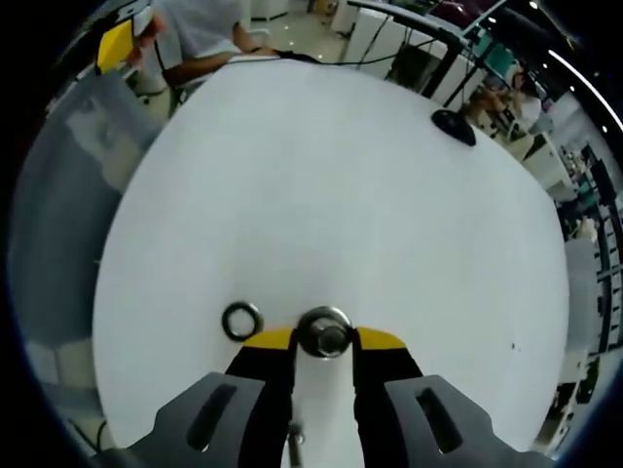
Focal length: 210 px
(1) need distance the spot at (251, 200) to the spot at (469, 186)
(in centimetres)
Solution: 30.2 cm
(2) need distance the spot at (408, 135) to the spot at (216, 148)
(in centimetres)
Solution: 25.8 cm
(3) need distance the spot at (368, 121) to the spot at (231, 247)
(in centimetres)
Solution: 23.8 cm
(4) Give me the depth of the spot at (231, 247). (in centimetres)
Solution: 16.9 cm
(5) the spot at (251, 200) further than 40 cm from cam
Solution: No
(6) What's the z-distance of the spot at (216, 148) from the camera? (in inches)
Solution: 7.9 in
